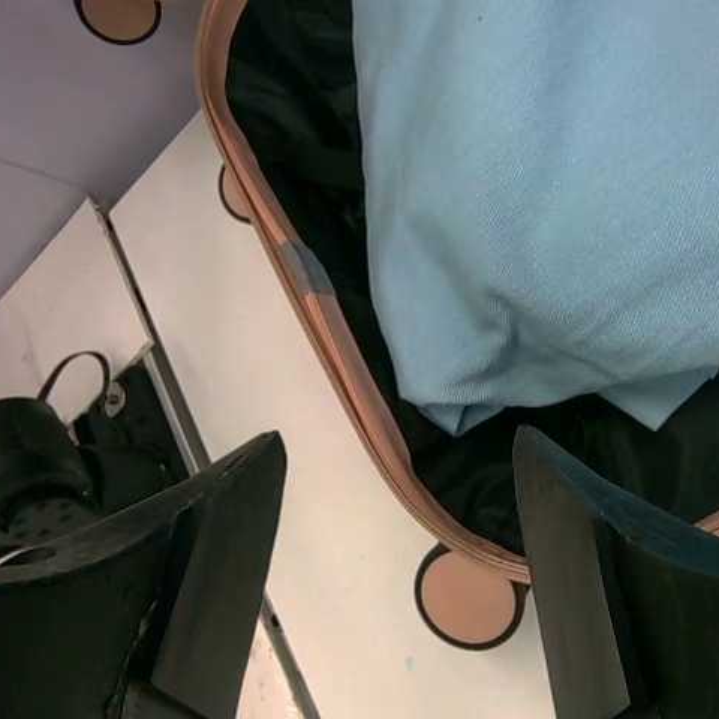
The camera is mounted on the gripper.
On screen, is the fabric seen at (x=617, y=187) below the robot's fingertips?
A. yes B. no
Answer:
B
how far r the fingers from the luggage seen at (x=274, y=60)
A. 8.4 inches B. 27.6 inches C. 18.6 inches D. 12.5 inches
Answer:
D
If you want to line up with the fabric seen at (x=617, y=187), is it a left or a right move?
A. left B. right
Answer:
B
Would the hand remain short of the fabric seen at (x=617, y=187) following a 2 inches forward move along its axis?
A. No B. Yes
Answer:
B
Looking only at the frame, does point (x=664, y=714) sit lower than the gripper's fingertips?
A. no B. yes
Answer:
B
